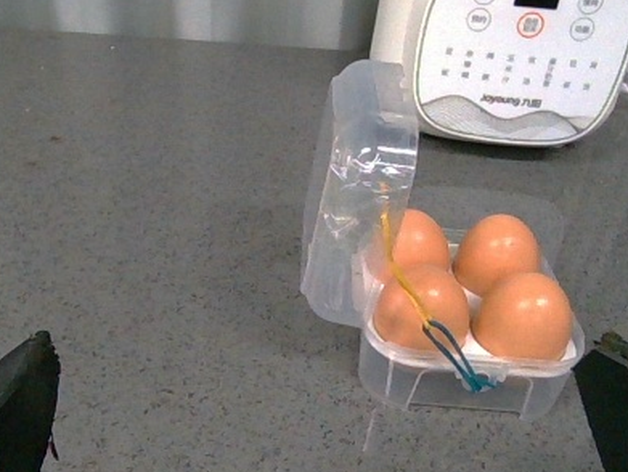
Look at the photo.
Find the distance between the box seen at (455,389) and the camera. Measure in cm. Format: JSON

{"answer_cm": 29.6}

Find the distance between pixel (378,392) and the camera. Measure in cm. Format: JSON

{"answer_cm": 30.3}

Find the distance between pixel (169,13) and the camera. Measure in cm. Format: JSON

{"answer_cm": 74.0}

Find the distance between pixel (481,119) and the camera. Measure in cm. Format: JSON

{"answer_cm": 51.8}

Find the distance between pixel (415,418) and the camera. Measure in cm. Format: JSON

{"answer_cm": 29.9}

